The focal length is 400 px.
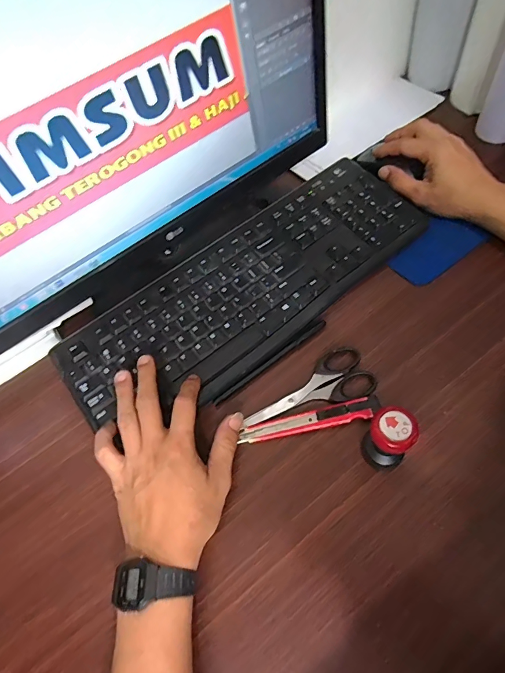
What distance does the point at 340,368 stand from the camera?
41.1 cm

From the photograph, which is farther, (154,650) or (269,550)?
(269,550)

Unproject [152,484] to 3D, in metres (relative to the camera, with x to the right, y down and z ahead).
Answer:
(-0.083, 0.123, 0.332)

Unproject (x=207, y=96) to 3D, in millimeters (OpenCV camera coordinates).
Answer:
(-40, -212, 355)

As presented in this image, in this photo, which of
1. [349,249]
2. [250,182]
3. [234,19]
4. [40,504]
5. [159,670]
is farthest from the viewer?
[250,182]

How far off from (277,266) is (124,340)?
0.621 feet

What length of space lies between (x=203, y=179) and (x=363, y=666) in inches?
17.50

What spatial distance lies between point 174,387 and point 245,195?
1.004 feet

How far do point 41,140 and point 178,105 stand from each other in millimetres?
116

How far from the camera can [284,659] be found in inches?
12.00

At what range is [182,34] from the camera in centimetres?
31.4

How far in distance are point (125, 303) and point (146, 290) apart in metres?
0.028

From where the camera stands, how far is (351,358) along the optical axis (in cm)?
41.6

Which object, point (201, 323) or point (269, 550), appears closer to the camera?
point (269, 550)

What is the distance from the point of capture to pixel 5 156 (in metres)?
0.291

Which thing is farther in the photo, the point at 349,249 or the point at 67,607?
the point at 349,249

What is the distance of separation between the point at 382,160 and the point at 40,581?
0.589 m

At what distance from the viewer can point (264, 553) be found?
0.342 m

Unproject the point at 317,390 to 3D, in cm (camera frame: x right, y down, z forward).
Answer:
(6.5, 5.4, 40.5)

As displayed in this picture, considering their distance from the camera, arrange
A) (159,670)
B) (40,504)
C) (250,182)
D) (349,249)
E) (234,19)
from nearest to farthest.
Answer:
1. (159,670)
2. (234,19)
3. (40,504)
4. (349,249)
5. (250,182)

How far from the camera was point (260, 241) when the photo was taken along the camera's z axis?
1.574 ft

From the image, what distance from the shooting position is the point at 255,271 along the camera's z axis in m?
0.460

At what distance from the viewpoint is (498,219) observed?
44.7 centimetres
